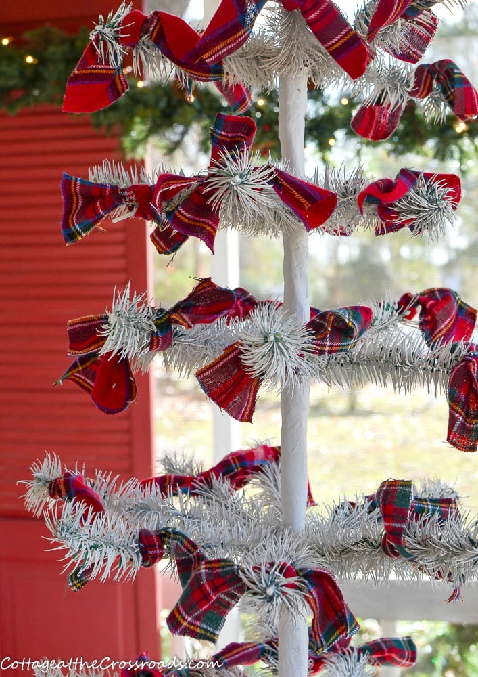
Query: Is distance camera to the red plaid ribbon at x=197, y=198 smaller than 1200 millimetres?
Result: Yes
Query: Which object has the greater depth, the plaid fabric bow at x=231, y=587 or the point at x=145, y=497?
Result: The point at x=145, y=497
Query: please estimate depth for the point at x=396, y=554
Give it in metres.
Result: Around 1.068 metres
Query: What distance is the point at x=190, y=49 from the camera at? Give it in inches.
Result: Around 39.4 inches
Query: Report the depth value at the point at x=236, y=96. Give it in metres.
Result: Around 1.189 metres
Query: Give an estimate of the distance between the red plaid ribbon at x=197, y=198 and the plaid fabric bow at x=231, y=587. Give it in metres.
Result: Around 0.391 metres
